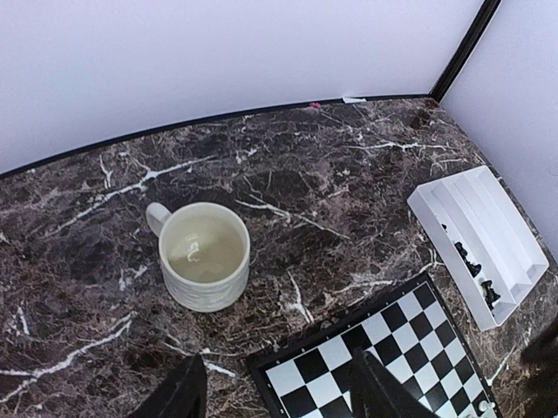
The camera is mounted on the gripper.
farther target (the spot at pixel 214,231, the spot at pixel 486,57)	the spot at pixel 486,57
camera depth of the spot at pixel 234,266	33.6 centimeters
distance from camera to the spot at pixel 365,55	55.1 centimeters
